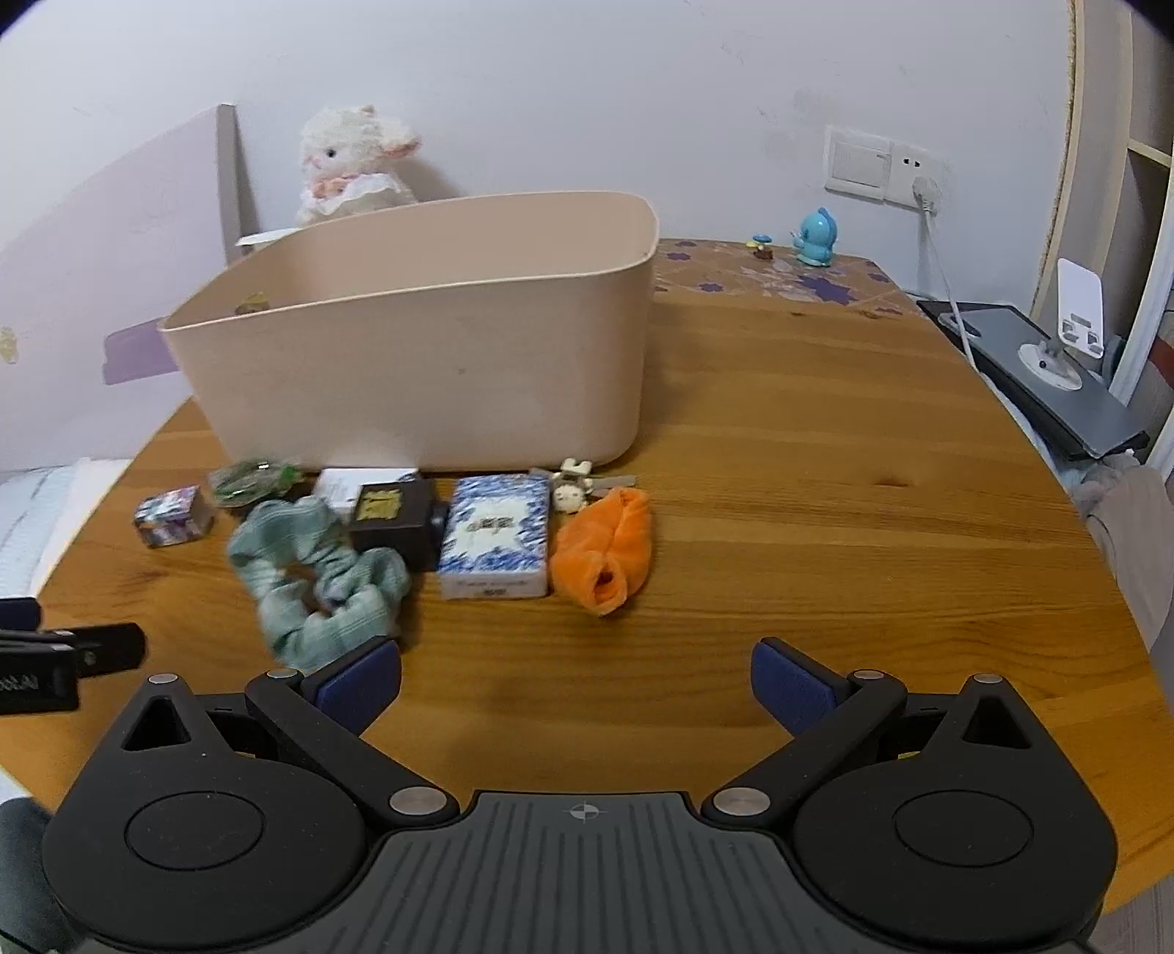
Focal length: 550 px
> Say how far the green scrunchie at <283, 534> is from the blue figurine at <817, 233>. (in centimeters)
About 62.1 centimeters.
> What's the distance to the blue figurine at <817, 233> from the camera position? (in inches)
About 21.4 inches.
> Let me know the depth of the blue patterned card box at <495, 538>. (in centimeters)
About 24.6 centimeters.
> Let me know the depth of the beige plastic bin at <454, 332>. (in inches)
About 9.1 inches.
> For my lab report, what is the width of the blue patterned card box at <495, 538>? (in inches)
About 1.9 inches.
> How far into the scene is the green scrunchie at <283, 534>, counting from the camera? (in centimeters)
About 22.9 centimeters.
